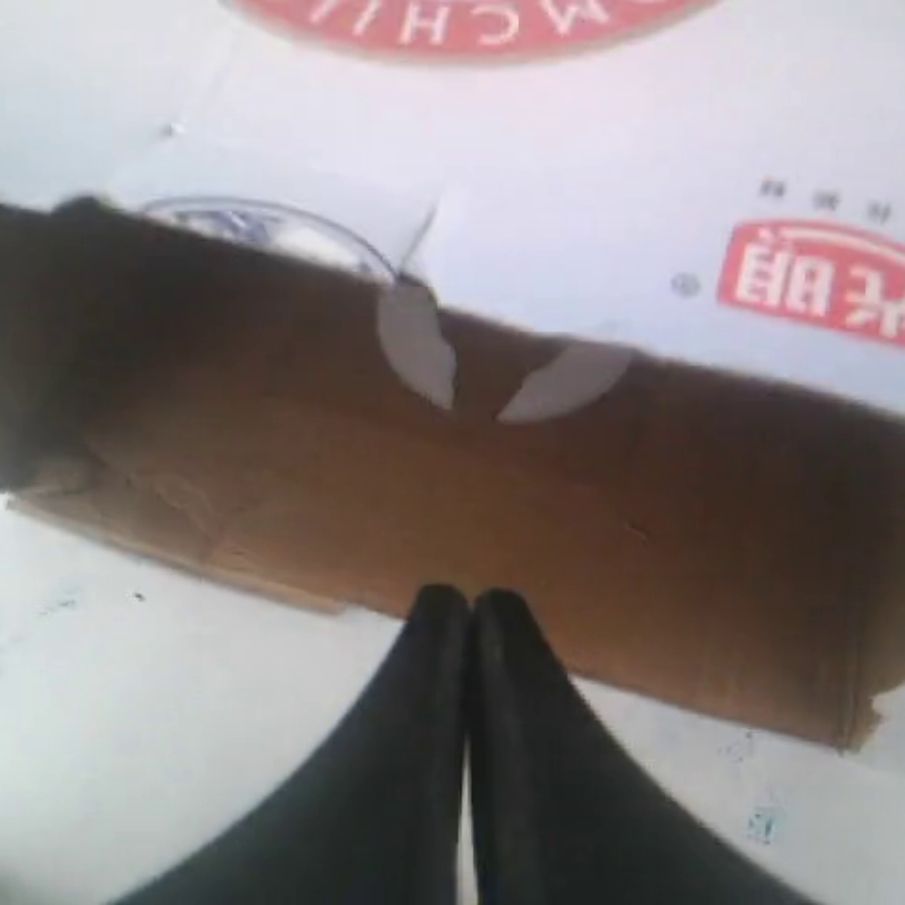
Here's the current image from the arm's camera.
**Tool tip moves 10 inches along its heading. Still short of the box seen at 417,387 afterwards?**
No.

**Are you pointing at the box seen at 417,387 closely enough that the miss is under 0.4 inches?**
No.

